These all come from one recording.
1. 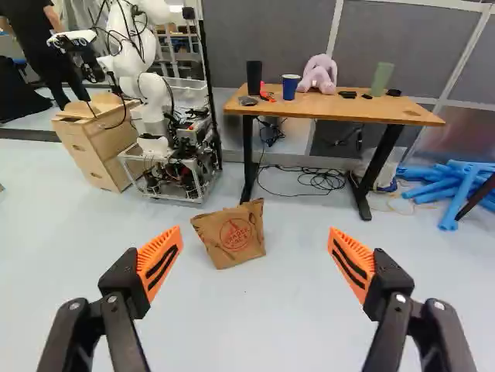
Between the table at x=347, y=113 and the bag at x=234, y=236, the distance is 82 centimeters.
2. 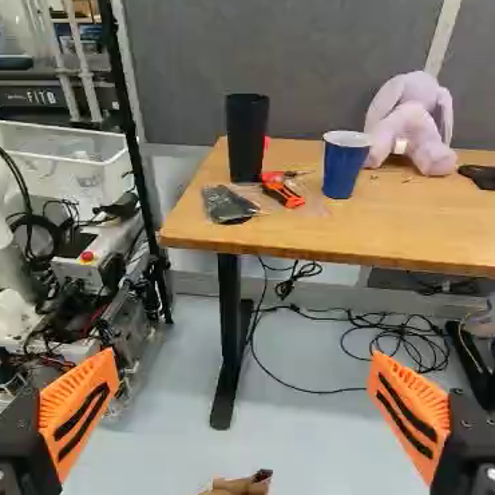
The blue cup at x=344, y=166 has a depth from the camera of 61 centimeters.
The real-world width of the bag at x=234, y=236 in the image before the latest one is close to 30 centimeters.
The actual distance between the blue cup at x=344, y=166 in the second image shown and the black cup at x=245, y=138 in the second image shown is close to 22 centimeters.
